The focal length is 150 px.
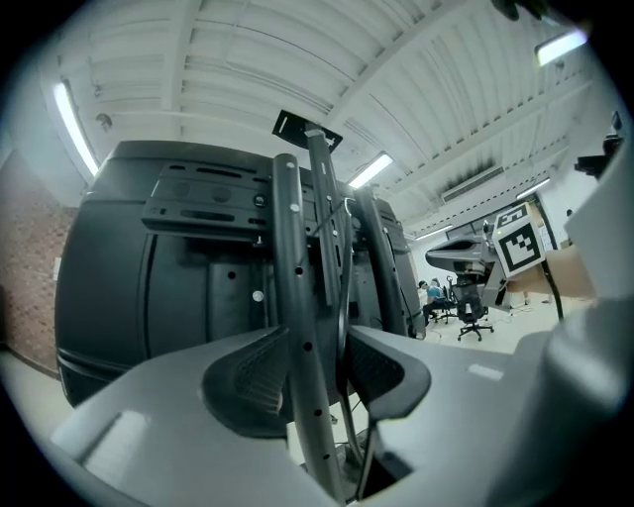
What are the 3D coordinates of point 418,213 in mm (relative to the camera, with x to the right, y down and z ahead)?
(2594, -1034, 3321)

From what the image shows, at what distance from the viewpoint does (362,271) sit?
0.387 m

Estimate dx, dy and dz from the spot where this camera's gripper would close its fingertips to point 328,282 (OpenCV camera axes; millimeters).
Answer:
(12, -5, 138)

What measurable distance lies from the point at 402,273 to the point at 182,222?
2.179ft

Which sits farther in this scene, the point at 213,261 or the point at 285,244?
the point at 213,261

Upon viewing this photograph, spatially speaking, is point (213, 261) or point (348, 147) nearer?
point (213, 261)

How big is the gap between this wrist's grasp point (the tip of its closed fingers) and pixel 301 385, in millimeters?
108

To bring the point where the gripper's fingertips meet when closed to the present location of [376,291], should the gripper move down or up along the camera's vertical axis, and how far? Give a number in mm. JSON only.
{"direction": "down", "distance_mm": 26}

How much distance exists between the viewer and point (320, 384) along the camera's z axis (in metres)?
0.142

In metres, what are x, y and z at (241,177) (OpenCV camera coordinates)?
(-0.135, -0.136, 0.234)

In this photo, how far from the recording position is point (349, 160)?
71.03 inches

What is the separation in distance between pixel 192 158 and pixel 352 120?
1.672 metres

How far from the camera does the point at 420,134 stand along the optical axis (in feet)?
4.483

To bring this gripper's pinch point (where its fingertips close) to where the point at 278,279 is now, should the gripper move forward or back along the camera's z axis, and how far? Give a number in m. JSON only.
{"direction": "forward", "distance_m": 0.067}

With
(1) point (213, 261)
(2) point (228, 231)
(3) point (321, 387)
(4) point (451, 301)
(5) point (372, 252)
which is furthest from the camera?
(4) point (451, 301)

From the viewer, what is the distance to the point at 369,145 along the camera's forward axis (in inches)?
61.80

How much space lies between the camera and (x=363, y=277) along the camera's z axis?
38.3 cm

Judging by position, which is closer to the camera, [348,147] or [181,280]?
[181,280]

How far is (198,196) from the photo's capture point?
185 mm

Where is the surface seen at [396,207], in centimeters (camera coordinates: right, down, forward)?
(178.9, -104.0, 303.7)

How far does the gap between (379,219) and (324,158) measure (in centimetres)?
22.6

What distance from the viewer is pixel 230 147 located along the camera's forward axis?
136.3 cm

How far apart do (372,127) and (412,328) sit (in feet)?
6.334

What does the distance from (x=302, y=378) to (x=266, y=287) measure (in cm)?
15.3

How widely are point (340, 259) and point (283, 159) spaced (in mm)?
209

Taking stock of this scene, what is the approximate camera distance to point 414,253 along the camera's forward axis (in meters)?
4.770

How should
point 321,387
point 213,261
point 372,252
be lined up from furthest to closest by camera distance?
point 372,252 > point 213,261 > point 321,387
